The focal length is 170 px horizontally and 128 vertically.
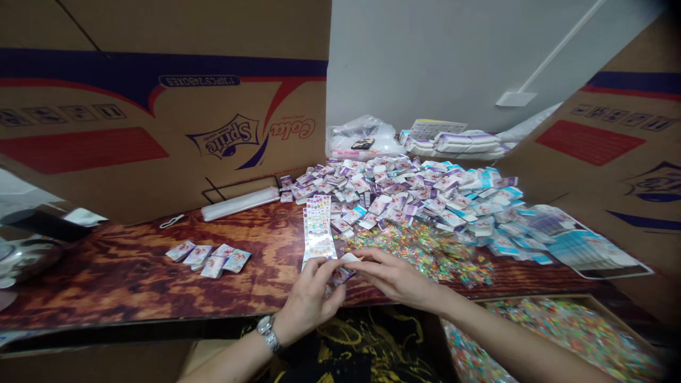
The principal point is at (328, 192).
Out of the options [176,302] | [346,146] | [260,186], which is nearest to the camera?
[176,302]

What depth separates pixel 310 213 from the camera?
1.656 feet

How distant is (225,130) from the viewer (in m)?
0.422

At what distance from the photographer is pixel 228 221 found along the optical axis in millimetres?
551

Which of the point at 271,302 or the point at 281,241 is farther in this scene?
the point at 281,241

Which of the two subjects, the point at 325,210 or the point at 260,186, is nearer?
the point at 325,210

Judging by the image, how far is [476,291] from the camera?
0.404 metres

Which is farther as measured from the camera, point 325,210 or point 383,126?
point 383,126

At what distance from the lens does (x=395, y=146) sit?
2.294 feet

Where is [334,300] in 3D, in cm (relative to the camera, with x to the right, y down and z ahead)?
(0.9, 21.2, 24.6)

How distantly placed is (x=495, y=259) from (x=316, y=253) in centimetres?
51.2

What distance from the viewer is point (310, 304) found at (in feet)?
0.742

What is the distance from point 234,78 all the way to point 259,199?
42.6cm

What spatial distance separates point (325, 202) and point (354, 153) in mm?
322

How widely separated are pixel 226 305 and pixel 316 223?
0.304 metres

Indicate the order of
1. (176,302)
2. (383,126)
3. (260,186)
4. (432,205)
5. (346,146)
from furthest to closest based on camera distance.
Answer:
(383,126) → (346,146) → (260,186) → (432,205) → (176,302)

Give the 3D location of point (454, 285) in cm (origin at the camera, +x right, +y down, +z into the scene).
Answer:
(31.2, 30.8, 41.2)

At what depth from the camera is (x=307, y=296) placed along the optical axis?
0.229 m

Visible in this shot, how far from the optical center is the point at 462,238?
497 mm

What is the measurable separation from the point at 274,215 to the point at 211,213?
19.4 centimetres

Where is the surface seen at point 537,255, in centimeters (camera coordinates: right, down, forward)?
(60.2, 24.3, 48.0)

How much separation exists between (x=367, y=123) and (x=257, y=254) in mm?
896

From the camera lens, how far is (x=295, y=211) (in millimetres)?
590
